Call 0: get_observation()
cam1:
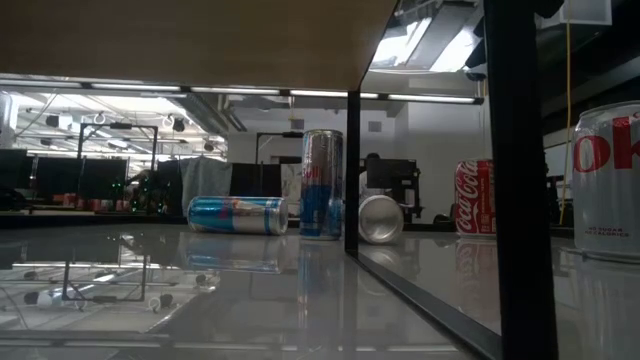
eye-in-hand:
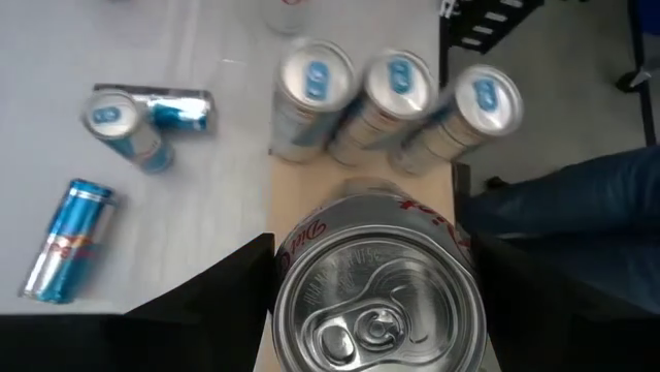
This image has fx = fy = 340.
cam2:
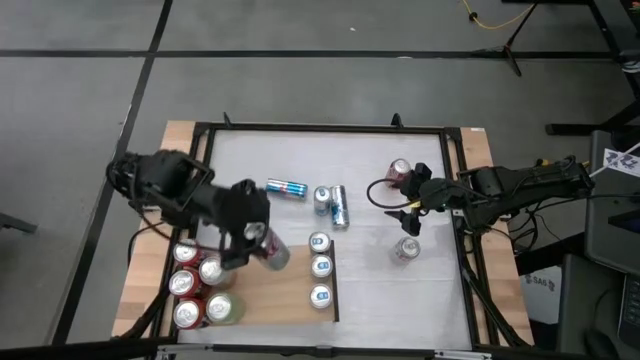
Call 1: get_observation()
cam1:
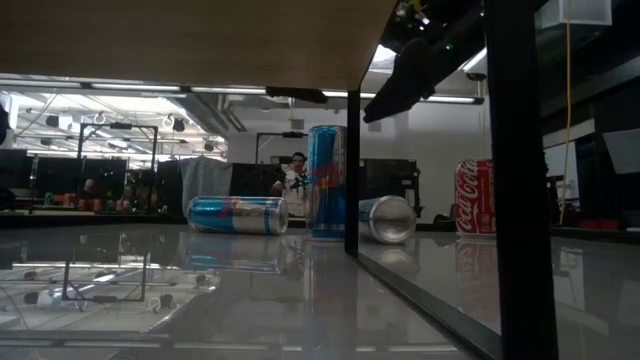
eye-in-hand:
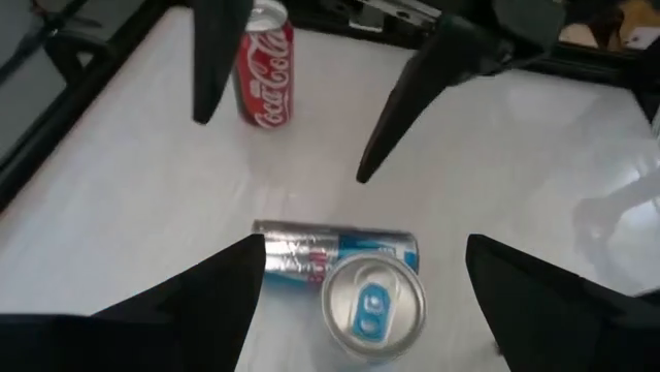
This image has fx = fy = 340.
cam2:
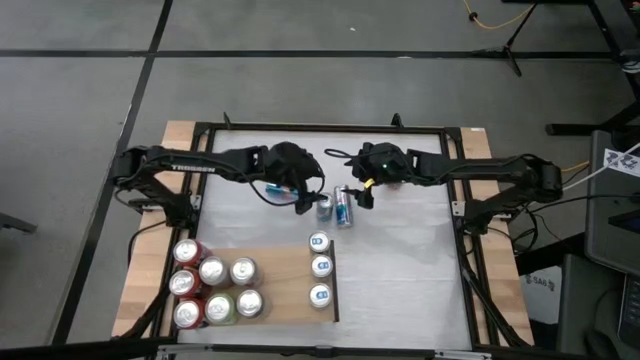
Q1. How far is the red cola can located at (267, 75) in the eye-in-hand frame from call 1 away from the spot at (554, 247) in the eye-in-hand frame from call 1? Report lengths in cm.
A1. Looks like 33.6 cm.

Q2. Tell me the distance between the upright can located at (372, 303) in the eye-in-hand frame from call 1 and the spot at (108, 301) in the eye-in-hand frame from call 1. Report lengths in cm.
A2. Close to 23.0 cm.

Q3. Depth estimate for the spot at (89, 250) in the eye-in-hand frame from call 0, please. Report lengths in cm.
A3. That's 36.9 cm.

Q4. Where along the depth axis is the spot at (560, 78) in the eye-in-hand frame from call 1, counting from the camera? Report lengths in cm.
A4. 50.2 cm, roughly.

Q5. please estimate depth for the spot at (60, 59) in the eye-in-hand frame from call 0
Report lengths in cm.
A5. Approximately 43.8 cm.

